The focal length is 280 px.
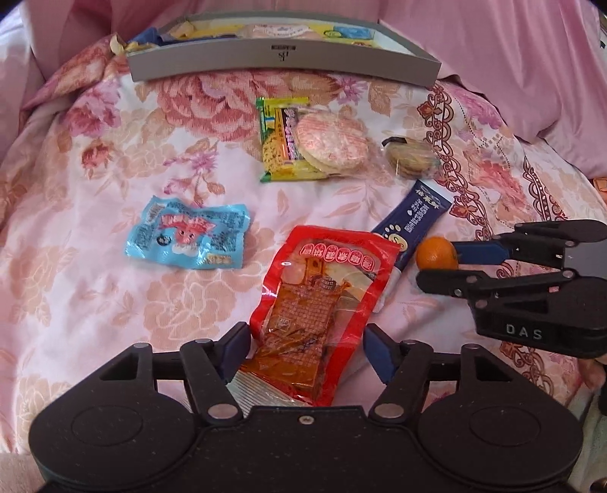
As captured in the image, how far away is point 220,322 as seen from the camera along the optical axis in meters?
0.173

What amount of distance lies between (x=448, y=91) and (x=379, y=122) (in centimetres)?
11.9

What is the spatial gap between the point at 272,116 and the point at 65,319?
26.0 centimetres

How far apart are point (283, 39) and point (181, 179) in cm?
16.6

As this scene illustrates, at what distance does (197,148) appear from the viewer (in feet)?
0.840

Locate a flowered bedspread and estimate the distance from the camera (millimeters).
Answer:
(114, 159), 236 millimeters

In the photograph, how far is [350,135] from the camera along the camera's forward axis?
250mm

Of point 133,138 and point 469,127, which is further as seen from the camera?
point 469,127

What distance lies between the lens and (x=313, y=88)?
10.49 inches

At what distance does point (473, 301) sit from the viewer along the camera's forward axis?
0.139 m

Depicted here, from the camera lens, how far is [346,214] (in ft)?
0.766

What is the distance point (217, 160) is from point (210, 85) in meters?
0.093

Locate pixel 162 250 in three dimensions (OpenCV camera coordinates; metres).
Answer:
(-0.102, -0.007, 0.183)

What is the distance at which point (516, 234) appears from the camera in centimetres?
16.5

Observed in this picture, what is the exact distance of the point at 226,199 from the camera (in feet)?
0.759

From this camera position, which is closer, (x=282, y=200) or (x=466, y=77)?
(x=282, y=200)

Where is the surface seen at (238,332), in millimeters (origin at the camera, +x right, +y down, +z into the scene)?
(-30, 31, 120)

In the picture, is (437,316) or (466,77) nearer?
(437,316)
